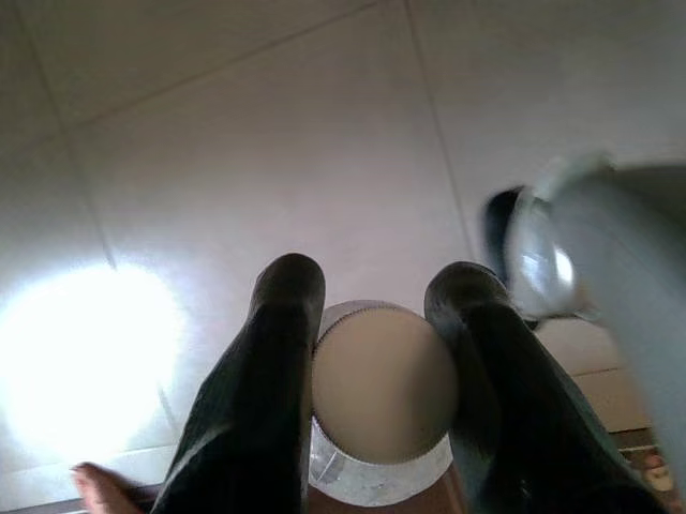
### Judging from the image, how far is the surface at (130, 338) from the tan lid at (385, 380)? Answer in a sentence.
It's about 30.7 inches.

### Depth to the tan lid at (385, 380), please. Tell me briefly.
Close to 3.0 inches.

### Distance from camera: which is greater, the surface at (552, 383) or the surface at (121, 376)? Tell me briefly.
The surface at (121, 376).

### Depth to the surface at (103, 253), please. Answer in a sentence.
It's about 28.3 inches away.

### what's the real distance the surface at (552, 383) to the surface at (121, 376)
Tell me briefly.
Roughly 33.5 inches in a straight line.

